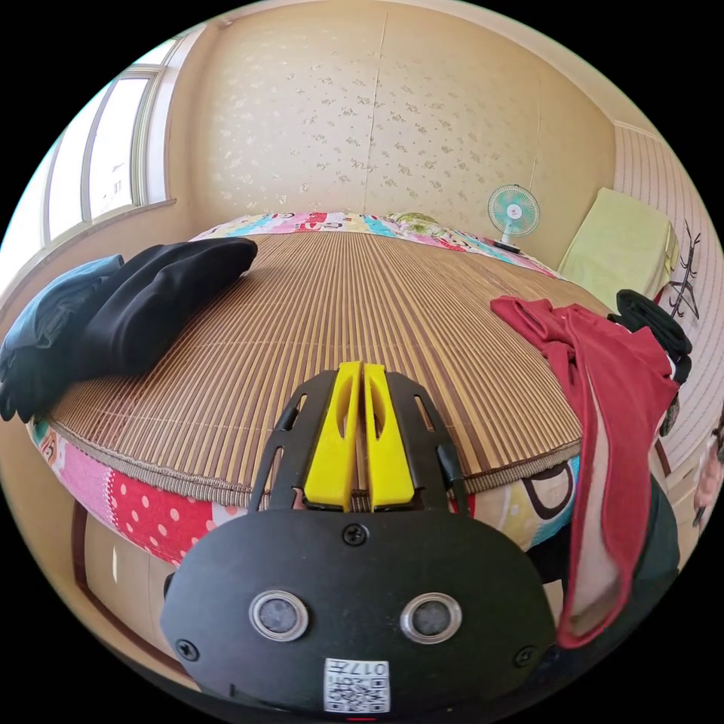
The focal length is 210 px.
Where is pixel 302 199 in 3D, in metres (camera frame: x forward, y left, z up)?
(1.182, 0.433, 1.197)

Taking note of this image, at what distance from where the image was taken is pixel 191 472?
10.0cm

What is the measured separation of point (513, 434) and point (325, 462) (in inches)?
6.12

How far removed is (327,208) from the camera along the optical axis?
4.073ft

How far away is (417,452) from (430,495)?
18 mm

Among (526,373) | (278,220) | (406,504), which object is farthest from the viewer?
(278,220)

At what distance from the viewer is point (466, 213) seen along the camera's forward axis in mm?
1253

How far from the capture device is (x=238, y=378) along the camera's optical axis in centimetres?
16.4

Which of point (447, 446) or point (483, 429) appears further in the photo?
point (483, 429)

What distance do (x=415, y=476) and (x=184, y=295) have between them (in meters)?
0.322

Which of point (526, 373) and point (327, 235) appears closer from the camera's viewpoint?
point (526, 373)

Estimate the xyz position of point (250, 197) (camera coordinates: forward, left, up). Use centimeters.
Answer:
(110.9, 82.5, 125.0)

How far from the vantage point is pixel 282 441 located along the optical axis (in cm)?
7.7

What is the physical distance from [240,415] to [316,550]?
12.5cm

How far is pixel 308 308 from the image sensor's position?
0.865 ft

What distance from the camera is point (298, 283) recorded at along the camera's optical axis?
324 mm

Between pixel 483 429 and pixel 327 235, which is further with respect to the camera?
pixel 327 235

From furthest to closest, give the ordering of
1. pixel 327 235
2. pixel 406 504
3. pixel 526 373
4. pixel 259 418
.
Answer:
pixel 327 235, pixel 526 373, pixel 259 418, pixel 406 504

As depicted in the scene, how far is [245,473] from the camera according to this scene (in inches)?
4.26

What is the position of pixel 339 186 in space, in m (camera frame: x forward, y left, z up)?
(1.144, 0.169, 1.261)

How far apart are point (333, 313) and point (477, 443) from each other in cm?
21.2

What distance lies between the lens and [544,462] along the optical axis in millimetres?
127

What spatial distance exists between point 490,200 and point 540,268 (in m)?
0.590
